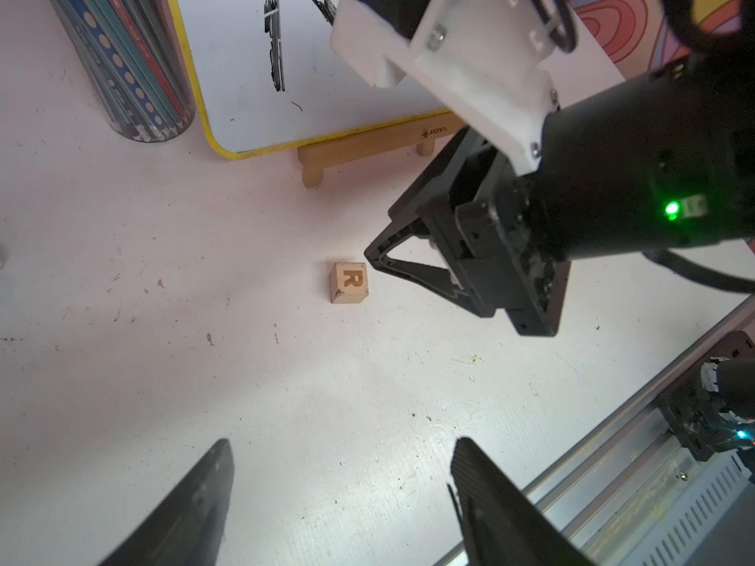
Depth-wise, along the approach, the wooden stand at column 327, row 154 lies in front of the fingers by 24.9 centimetres.
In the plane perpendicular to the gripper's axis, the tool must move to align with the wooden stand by 1.3 centimetres left and 5.1 centimetres up.
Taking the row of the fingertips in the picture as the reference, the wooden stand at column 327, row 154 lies above it.
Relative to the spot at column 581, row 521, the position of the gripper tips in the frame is higher.
